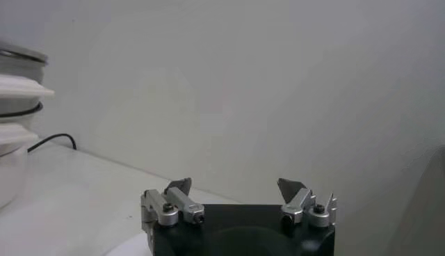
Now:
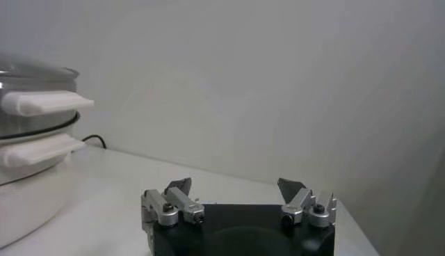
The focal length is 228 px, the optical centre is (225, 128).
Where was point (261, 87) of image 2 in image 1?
[242, 100]
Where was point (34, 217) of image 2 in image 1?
out of view
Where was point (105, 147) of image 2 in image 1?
[75, 148]
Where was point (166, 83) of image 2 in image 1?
[147, 87]
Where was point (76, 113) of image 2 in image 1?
[38, 103]
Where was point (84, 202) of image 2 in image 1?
[34, 203]
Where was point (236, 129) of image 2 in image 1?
[213, 141]
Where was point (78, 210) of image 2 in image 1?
[24, 211]
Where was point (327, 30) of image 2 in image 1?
[309, 51]
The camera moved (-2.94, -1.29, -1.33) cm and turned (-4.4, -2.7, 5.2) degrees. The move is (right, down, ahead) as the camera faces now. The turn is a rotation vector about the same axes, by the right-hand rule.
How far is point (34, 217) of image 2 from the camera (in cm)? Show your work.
Same point in image 1: out of view, so can't triangulate
Depth by eye ≈ 30.1 cm
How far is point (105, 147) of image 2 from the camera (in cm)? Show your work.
Same point in image 1: (75, 148)
Lens distortion: small
Corrected for the turn = (75, 148) rotated by (4.4, 2.7, -5.2) degrees = (92, 143)
Parallax in x = 92 - 105 = -13 px
Pixels from centre = 92 - 225 = -133 px
Depth = (focal length · move right - pixels from centre · move ahead) / parallax = (228 · (-2.94) - (-133) · (-1.33)) / (-13) = (-670.32 - 176.89) / (-13) = -847.21 / (-13) = 65.2 cm
